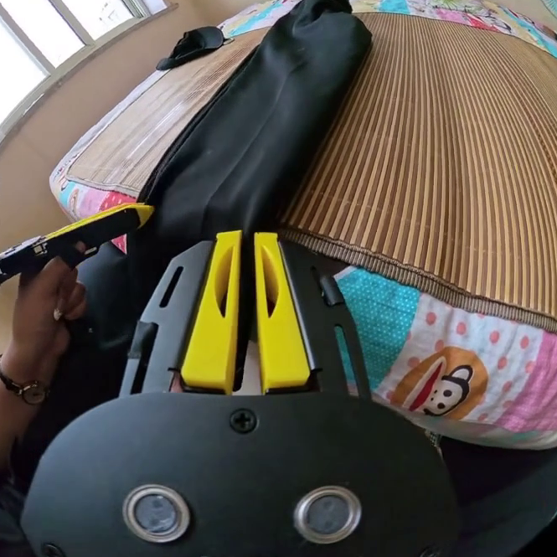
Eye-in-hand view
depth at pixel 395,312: 0.145 m.
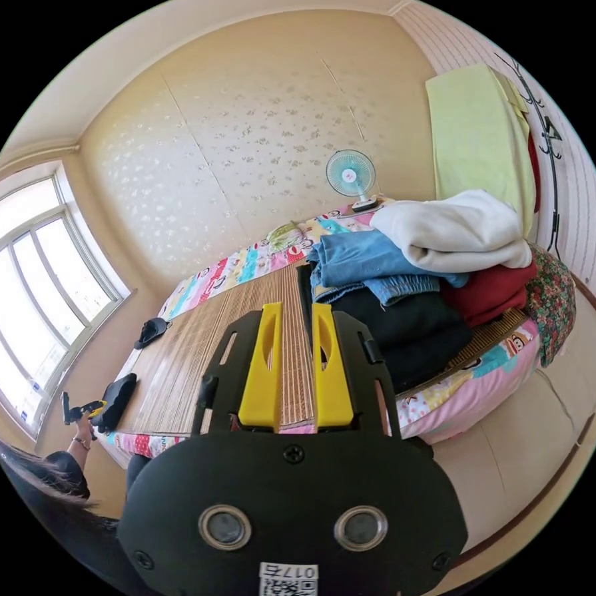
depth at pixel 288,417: 0.333 m.
